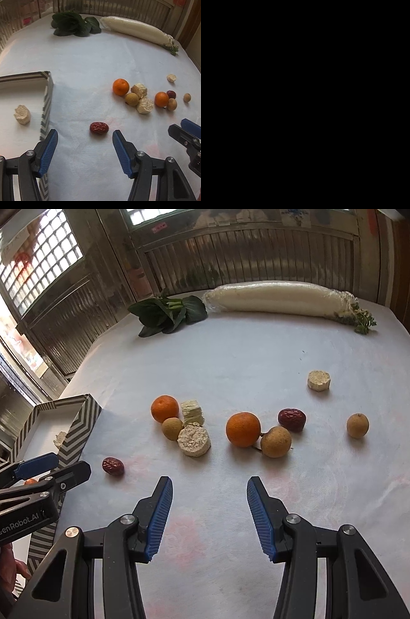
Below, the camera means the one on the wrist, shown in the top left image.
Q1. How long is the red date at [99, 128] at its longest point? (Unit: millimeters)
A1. 29 mm

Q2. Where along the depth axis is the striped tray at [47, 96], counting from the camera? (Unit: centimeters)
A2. 16.3 cm

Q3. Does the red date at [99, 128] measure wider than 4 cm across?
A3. No

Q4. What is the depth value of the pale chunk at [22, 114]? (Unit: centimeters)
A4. 15.7 cm

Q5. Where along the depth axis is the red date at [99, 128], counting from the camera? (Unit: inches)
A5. 6.2 in

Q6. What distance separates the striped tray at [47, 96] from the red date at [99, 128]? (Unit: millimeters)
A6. 92 mm

